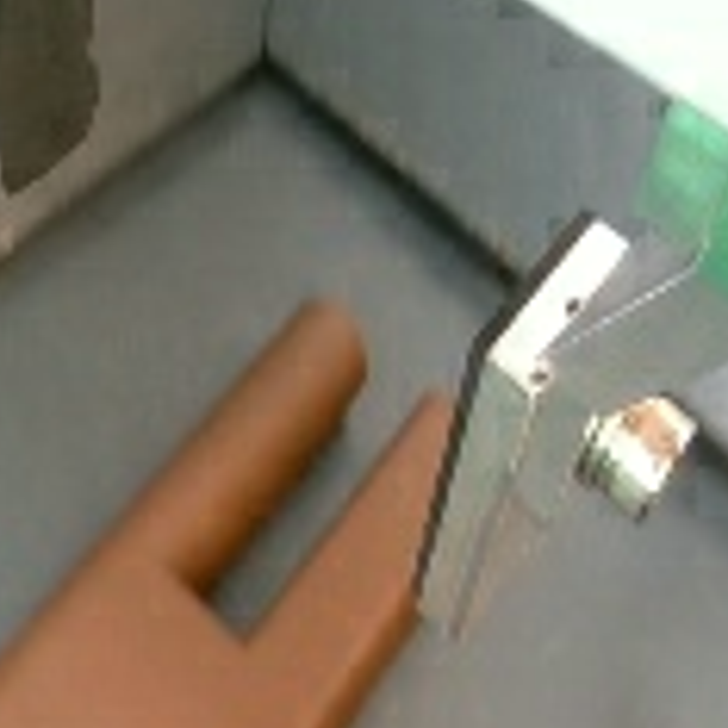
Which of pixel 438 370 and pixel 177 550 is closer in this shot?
pixel 177 550

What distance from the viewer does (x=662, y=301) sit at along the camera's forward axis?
0.09 meters

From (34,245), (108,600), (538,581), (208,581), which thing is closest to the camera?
(108,600)

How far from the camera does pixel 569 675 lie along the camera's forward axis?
240 mm

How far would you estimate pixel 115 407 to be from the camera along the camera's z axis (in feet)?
0.84

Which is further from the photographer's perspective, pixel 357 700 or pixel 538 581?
pixel 538 581

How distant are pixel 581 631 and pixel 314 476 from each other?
7.2 cm

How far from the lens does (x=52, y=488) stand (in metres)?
0.24

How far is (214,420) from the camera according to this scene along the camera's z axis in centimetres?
23.2

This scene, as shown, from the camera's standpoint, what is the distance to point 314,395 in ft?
0.80

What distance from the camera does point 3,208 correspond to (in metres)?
0.27

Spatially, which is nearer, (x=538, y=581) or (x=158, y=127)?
(x=538, y=581)

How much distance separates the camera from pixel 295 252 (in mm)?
298

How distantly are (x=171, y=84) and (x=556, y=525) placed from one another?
15.2 centimetres

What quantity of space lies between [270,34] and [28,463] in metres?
0.15

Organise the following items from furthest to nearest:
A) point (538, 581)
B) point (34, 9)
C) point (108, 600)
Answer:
point (538, 581)
point (108, 600)
point (34, 9)

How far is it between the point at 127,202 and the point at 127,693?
0.14m

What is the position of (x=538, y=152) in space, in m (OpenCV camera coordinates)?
(0.048, -0.044, 0.298)

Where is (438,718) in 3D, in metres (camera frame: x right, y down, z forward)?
(0.017, 0.062, 0.227)

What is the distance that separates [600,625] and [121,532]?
0.12m

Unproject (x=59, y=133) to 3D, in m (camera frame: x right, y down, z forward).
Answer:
(-0.050, -0.029, 0.158)

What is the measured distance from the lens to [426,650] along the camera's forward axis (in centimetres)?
23.5

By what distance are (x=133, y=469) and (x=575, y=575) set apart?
0.11 meters
